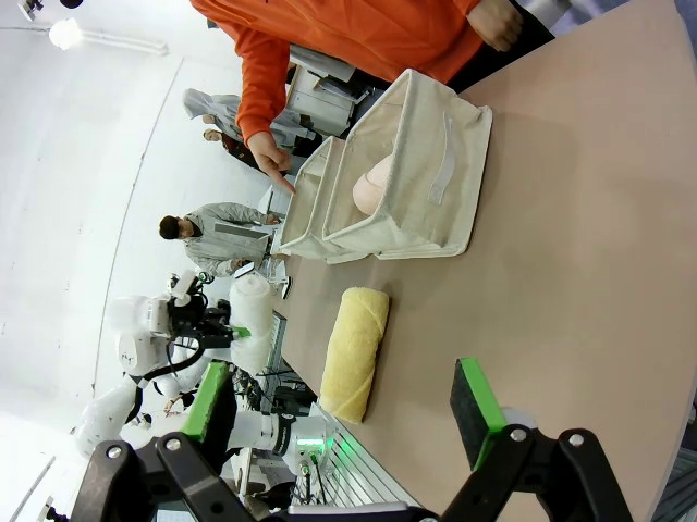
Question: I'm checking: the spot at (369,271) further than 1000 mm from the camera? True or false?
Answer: false

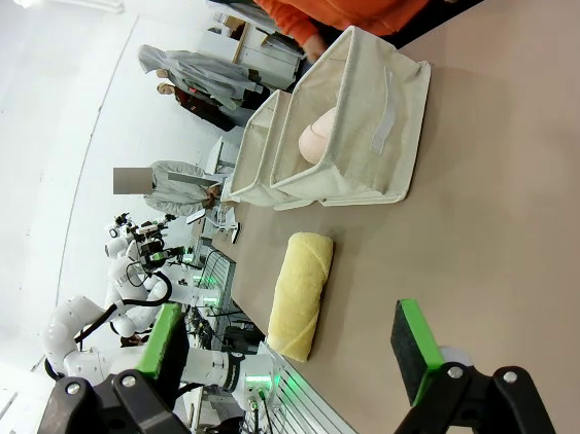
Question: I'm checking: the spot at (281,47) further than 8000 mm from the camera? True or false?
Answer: false

